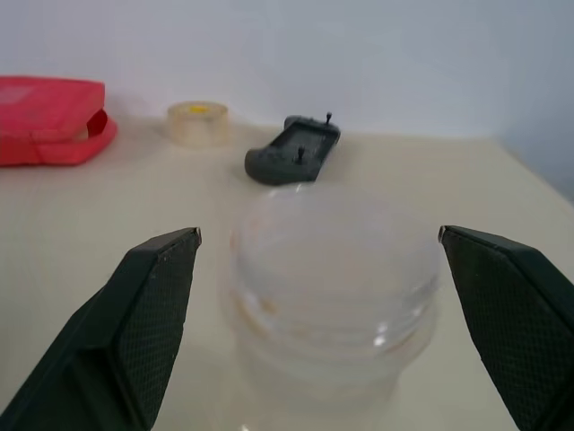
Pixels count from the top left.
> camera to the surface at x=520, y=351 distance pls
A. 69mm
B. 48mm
A
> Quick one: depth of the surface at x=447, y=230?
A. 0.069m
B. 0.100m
B
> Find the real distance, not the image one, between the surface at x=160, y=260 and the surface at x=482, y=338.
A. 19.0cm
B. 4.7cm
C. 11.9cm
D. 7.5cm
D
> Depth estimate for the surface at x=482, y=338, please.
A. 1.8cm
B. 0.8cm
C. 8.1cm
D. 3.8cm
C
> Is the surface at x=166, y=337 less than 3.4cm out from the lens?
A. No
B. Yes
A
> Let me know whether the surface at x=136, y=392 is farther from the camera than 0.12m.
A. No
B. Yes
A
